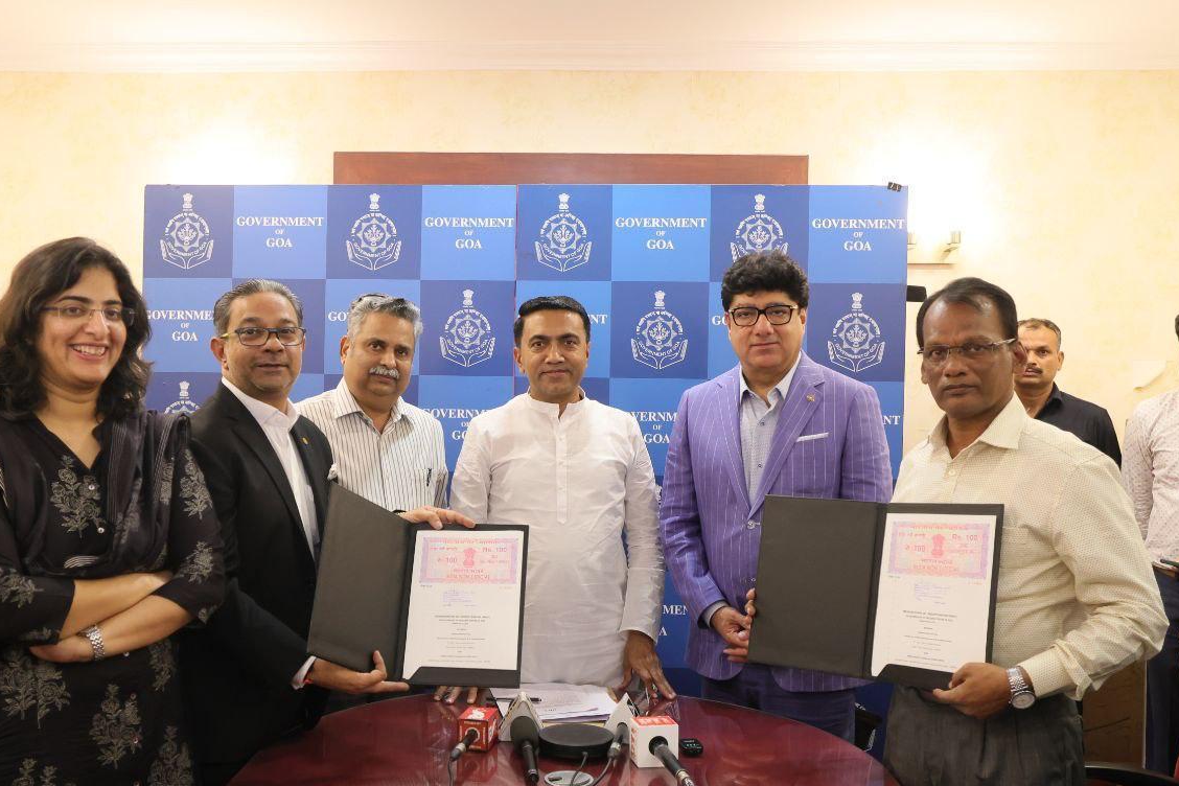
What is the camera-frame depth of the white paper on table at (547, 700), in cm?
203.7
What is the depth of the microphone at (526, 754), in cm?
175.8
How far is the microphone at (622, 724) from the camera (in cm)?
182.0
